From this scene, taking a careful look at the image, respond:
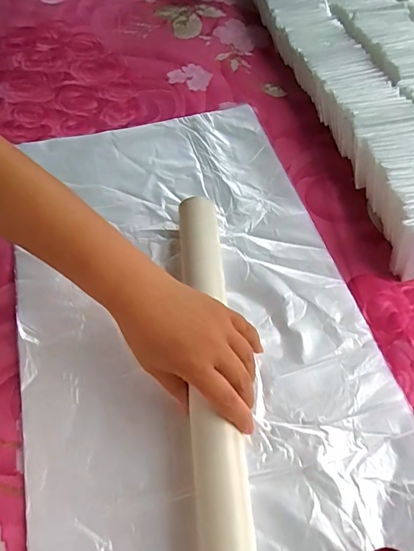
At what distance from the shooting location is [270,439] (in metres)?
0.348

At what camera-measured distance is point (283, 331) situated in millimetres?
389

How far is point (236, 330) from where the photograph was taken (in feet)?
1.082

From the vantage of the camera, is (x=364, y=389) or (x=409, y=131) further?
(x=409, y=131)

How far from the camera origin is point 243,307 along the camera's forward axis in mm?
401

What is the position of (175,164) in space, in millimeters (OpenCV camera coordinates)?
(-37, -135, 477)

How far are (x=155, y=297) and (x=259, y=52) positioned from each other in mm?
451

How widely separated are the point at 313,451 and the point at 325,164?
1.044ft

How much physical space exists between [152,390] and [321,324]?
0.542 ft

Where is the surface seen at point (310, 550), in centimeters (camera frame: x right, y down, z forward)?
(7.3, 19.1, 31.5)

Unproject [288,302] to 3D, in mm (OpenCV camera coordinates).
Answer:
(79, 24, 398)

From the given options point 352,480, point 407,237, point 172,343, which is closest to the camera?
point 172,343

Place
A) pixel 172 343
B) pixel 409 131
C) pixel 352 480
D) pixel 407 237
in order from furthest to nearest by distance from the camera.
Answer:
pixel 409 131 > pixel 407 237 > pixel 352 480 > pixel 172 343

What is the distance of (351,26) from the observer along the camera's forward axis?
530 millimetres

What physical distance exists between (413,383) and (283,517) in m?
0.157

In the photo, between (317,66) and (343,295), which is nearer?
(343,295)

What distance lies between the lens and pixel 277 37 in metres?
0.558

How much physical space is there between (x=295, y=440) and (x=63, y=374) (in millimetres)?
202

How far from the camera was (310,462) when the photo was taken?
0.340m

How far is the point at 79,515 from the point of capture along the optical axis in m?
0.322

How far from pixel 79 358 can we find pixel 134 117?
1.030ft

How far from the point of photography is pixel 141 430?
0.349m
